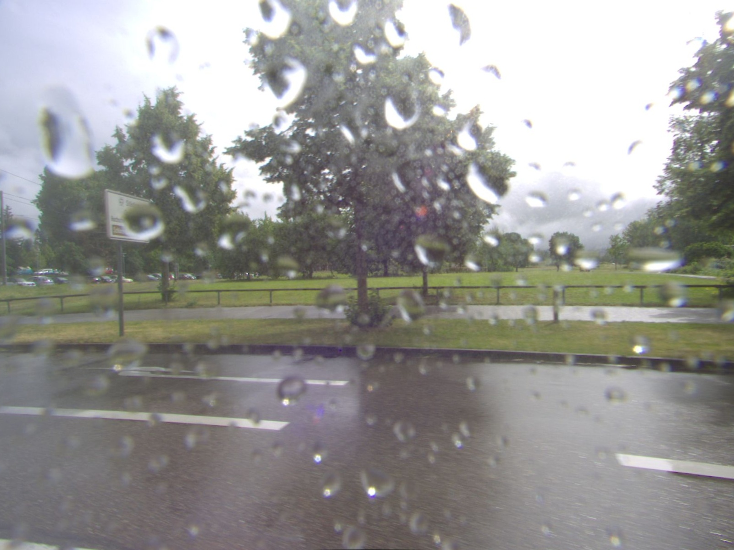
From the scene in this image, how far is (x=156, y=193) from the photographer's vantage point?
20.9 m

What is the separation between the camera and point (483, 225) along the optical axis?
62.3 feet

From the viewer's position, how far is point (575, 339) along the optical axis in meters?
9.44

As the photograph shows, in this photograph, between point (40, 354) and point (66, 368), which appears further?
point (40, 354)

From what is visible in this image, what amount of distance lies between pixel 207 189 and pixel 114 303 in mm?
6402

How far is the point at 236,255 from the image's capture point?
2147 inches

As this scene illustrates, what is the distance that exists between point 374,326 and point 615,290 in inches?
503

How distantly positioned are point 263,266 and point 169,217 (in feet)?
113

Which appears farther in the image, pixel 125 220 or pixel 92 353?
pixel 125 220

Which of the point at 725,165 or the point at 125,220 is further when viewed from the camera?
the point at 125,220

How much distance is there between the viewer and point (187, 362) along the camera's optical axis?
7.95 meters

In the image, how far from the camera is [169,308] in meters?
18.5

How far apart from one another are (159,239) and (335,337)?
14939mm

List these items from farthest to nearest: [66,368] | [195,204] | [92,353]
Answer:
1. [195,204]
2. [92,353]
3. [66,368]

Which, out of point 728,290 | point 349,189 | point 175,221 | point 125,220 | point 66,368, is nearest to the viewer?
point 66,368

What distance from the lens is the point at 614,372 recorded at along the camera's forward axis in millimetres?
6664

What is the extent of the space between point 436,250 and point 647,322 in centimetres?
804

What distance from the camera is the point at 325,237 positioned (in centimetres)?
5210

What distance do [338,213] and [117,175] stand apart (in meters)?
13.3

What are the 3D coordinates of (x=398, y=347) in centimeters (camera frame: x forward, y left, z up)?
(867, -60, -134)

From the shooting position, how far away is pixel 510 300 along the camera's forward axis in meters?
17.7

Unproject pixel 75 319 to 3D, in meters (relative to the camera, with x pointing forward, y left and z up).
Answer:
(15.18, 9.84, -1.45)

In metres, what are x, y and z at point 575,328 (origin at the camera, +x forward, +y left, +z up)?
(10.81, -5.02, -1.24)
